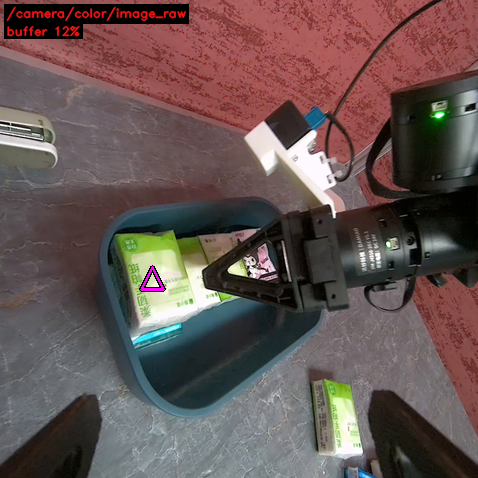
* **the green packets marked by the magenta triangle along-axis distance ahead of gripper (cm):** 13.0
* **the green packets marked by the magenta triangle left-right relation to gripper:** left
